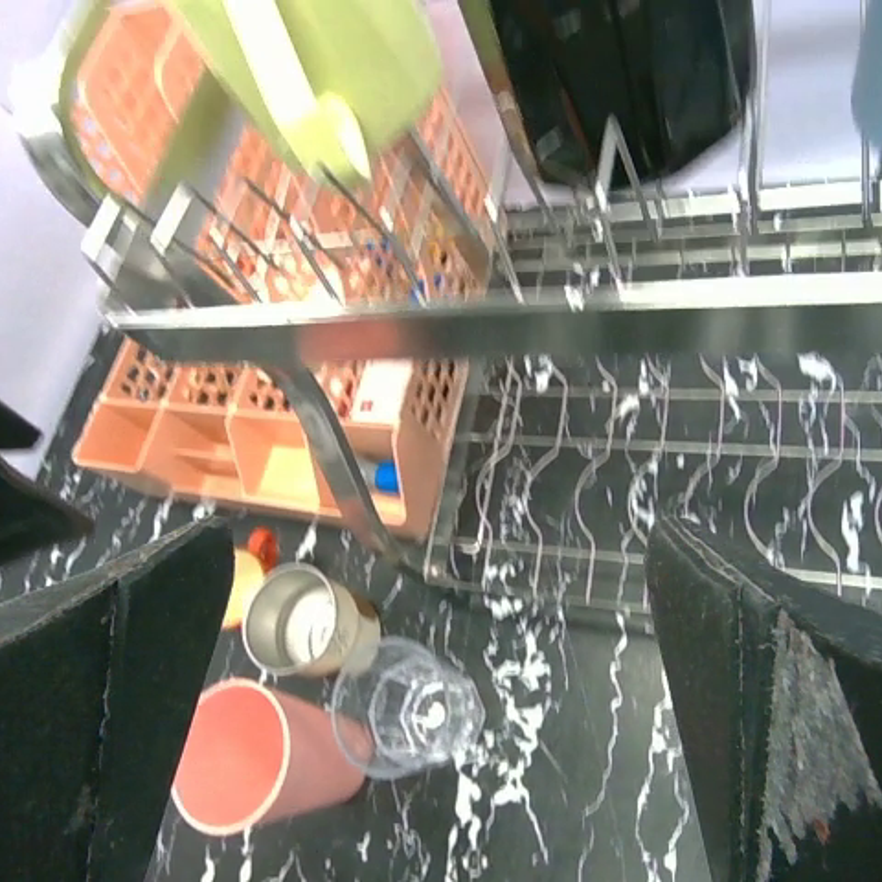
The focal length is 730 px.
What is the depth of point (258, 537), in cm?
59.3
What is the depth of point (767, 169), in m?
0.617
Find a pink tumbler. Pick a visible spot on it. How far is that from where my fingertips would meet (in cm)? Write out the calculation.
Where the fingertips would meet: pixel (439, 529), depth ≈ 14.9 cm
Pink tumbler: pixel (263, 761), depth ≈ 51.7 cm
Forward = object depth - fingertip depth = 51.7 - 14.9 = 36.8 cm
Right of the fingertips ≈ -14.7 cm
Down from the fingertips ≈ 20.9 cm
Straight-line distance = sqrt(forward^2 + right^2 + down^2) = sqrt(36.8^2 + (-14.7)^2 + 20.9^2) = 44.8 cm
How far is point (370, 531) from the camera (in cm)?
44.0
